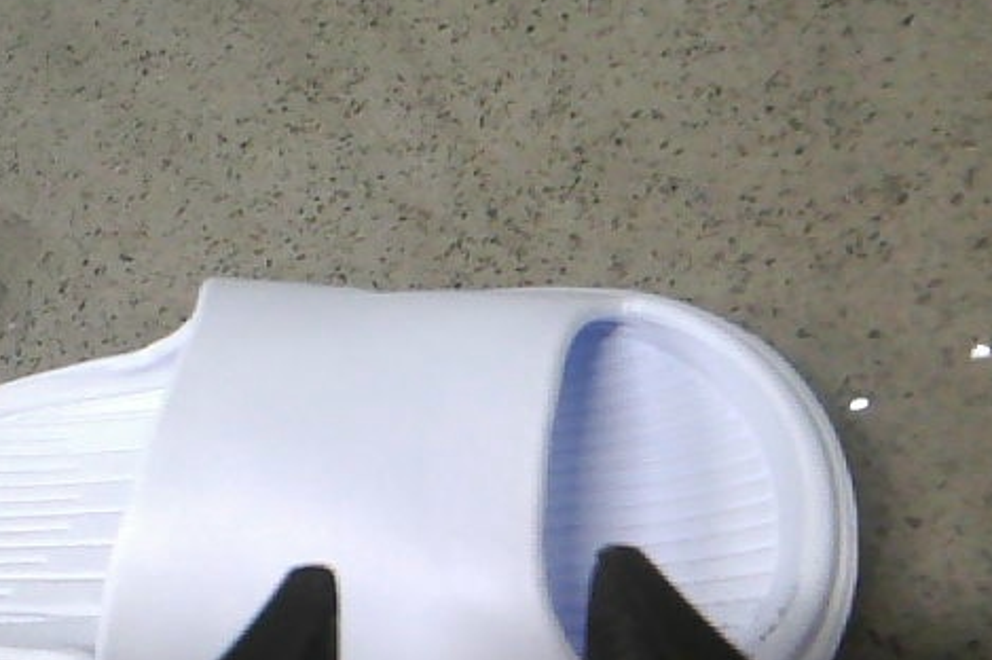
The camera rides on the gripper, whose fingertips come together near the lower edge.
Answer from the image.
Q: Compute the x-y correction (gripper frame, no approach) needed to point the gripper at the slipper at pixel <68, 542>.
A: left: 0.089m and down: 0.053m
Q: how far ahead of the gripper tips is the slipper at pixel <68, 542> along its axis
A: around 0.110m
